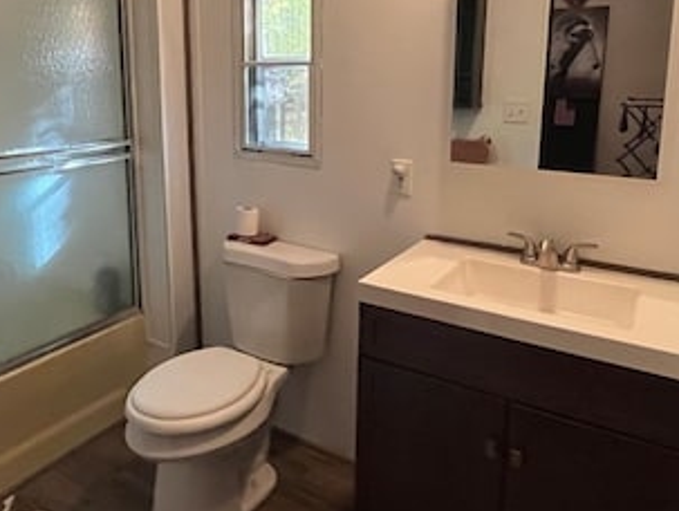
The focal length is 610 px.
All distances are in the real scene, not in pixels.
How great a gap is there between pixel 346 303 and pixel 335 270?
0.14m

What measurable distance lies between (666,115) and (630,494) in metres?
0.88

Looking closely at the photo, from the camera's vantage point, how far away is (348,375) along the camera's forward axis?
2252 millimetres

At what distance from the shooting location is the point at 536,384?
1.44 meters

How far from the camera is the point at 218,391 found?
1.85 meters

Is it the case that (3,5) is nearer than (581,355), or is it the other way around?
(581,355)

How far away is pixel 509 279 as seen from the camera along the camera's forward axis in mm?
1762

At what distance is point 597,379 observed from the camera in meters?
1.37

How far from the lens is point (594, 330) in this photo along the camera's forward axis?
1365 millimetres

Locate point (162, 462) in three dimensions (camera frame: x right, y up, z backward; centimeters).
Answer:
(-51, -57, -180)

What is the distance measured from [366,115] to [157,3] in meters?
0.88

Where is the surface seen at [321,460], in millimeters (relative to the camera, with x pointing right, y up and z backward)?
(-83, -710, -2334)

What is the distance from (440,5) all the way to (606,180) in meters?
0.67

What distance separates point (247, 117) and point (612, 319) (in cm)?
134

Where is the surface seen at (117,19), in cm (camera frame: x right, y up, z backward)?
(-86, 91, -217)

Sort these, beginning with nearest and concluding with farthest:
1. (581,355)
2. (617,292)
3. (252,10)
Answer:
(581,355) < (617,292) < (252,10)

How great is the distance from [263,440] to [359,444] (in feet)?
1.79

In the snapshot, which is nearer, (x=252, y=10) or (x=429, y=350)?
(x=429, y=350)

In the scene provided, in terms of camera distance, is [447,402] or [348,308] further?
[348,308]

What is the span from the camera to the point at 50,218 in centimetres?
223

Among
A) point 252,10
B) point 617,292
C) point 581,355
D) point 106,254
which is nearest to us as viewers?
point 581,355

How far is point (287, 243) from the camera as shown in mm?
2218

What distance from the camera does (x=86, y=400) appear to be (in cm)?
238
